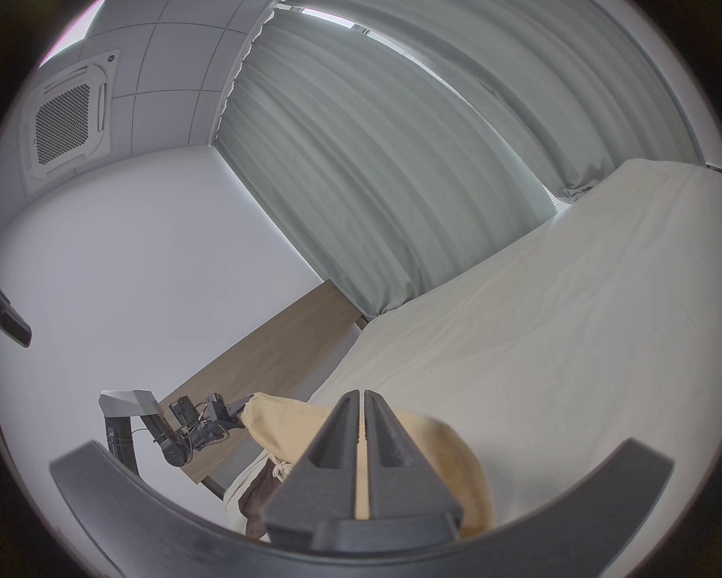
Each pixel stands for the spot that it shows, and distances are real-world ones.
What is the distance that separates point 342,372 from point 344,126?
1.400m

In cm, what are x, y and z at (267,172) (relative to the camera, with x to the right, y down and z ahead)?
(-75.2, -94.4, 133.2)

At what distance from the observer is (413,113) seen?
29.70 inches

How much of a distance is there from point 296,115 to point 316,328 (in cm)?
148.6

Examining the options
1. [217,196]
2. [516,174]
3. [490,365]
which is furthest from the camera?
[217,196]

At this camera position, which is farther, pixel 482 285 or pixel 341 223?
pixel 341 223

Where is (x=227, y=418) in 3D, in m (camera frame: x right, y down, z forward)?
(-0.337, 0.323, 0.376)

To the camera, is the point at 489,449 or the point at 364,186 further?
the point at 364,186

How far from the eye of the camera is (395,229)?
1166 millimetres

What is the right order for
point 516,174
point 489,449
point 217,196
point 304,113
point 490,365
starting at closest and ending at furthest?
1. point 489,449
2. point 490,365
3. point 516,174
4. point 304,113
5. point 217,196

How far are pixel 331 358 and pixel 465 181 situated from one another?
1.295 metres

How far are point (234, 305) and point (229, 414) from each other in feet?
2.882

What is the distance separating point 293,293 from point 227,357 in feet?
2.137

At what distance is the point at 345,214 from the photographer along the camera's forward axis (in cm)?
124.1

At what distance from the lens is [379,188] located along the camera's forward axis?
1043 millimetres

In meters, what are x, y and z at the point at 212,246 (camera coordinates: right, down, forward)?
(-1.058, -0.308, 1.163)

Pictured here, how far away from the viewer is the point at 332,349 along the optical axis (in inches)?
50.62

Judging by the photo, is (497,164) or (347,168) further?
(347,168)

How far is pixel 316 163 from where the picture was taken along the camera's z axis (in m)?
1.141

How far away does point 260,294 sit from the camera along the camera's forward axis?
1.239 metres

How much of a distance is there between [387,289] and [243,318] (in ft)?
3.199

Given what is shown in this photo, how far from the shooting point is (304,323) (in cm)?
124.3

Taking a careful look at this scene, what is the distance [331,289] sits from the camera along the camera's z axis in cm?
150.9
